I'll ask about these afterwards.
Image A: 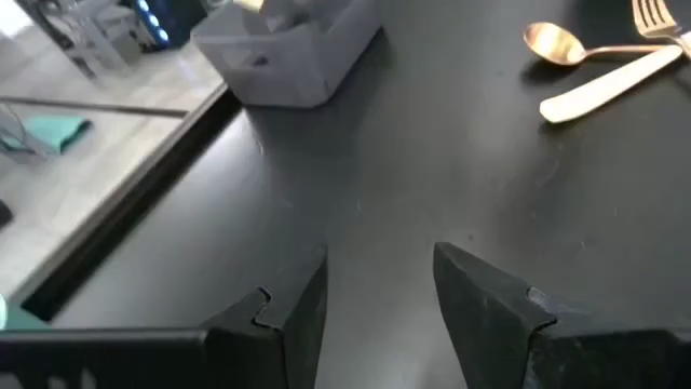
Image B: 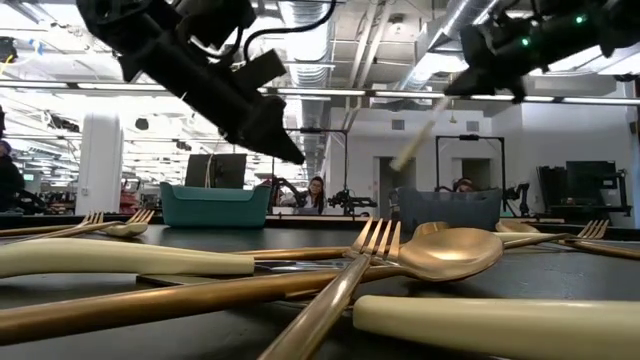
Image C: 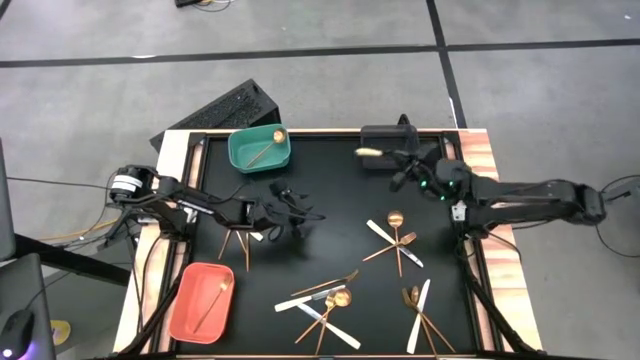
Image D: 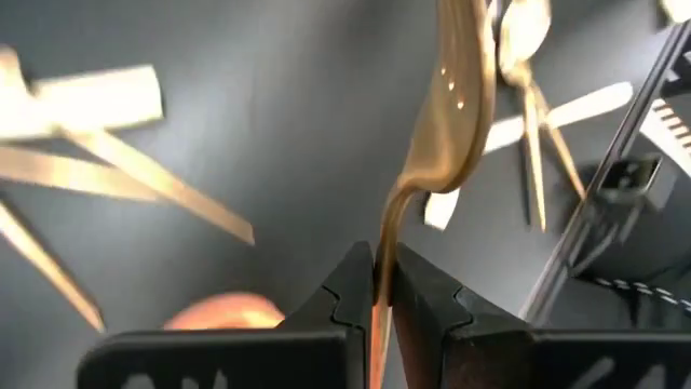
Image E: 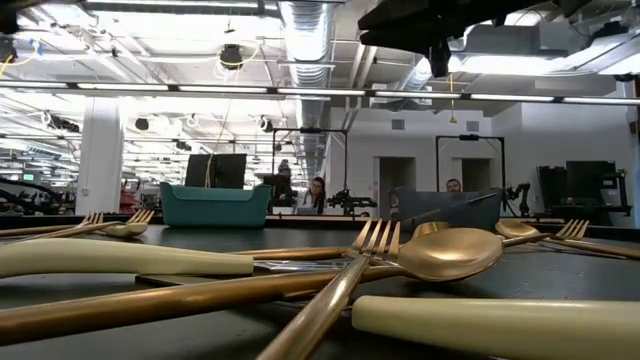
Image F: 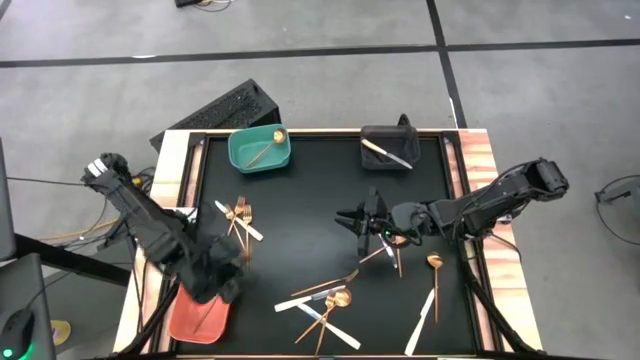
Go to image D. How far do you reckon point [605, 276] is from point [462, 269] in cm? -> Around 17.4 cm, point to point.
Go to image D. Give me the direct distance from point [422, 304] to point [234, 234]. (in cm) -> ~19.9 cm
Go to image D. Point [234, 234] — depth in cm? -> I'd say 24.4 cm.
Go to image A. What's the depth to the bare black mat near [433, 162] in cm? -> That's 26.8 cm.
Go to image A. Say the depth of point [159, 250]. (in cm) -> The camera is 29.2 cm from point [159, 250].
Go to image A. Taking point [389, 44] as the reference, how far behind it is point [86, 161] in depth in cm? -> Point [86, 161] is 180.0 cm farther back.
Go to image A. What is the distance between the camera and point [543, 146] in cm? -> Somewhere near 24.9 cm.
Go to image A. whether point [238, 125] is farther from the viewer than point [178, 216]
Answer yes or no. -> Yes
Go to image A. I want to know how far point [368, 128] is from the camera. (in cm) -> I'd say 31.4 cm.
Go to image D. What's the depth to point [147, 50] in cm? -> Roughly 23.2 cm.
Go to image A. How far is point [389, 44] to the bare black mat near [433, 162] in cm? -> They're about 19.7 cm apart.
